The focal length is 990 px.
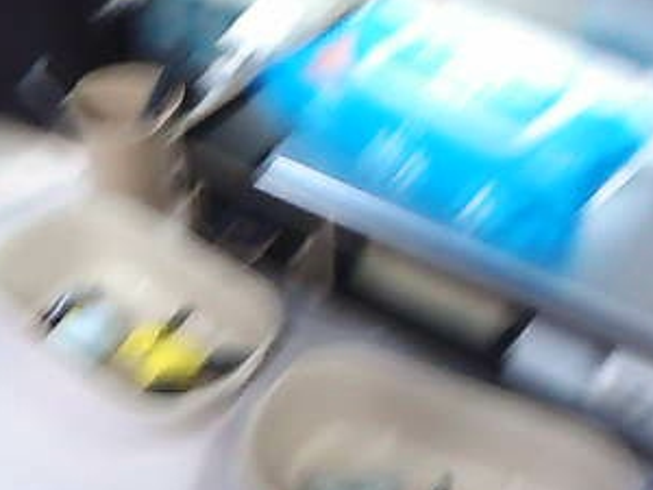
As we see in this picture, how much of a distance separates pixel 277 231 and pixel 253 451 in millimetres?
133

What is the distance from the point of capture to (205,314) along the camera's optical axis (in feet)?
1.972

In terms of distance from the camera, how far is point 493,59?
21.28 inches

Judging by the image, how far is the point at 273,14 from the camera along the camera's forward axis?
74.2cm

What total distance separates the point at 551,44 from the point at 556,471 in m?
0.228

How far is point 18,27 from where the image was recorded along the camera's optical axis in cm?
64.4

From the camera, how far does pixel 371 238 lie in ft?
1.724

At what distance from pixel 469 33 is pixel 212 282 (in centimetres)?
20.7

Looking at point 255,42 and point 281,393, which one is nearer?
point 281,393

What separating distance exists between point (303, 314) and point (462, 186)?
6.59 inches

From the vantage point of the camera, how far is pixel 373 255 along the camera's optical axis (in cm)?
57.2

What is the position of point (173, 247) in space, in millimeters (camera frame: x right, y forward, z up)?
(-95, 607, -1)

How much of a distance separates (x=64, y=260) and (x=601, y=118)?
13.26 inches

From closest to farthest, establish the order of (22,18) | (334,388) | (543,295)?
(543,295) → (334,388) → (22,18)

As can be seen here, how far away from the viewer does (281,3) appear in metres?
0.749

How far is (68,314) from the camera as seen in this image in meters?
0.576

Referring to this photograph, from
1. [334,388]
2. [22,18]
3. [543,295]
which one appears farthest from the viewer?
[22,18]

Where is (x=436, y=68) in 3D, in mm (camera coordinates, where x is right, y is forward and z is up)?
(59, 536, 95)

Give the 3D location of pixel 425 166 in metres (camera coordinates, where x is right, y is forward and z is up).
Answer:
(0.050, 0.503, 0.040)

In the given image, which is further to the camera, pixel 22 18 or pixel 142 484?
pixel 22 18

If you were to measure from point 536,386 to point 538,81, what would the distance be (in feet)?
0.528

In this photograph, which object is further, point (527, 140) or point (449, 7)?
point (449, 7)

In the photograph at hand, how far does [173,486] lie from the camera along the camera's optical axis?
20.76 inches
